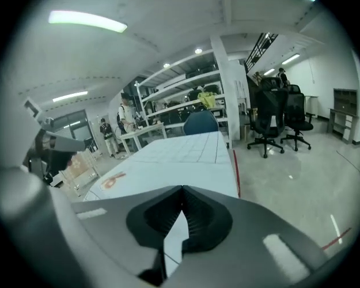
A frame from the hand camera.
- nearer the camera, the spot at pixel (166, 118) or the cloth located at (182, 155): cloth located at (182, 155)
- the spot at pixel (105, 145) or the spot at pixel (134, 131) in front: spot at pixel (134, 131)
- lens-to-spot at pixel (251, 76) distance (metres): 3.58
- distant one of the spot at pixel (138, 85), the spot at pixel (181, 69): spot at pixel (138, 85)
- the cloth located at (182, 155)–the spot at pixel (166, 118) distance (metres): 1.81
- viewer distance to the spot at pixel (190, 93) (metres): 1.56
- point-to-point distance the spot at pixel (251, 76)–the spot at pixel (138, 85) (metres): 6.47
